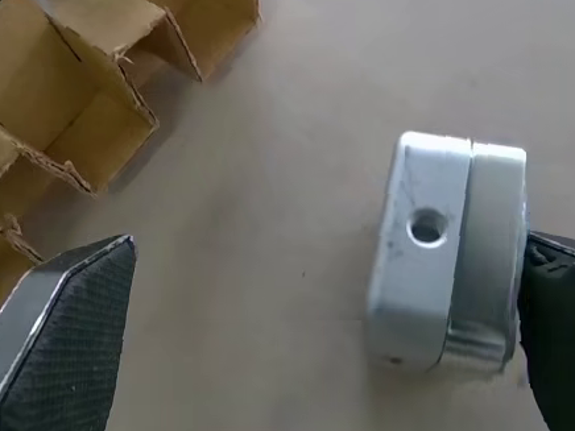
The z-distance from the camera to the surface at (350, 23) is 0.15 meters.
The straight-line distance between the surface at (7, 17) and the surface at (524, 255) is 0.11 meters.
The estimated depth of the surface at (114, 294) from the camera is 0.09 meters.
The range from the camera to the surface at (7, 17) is 0.11 meters.
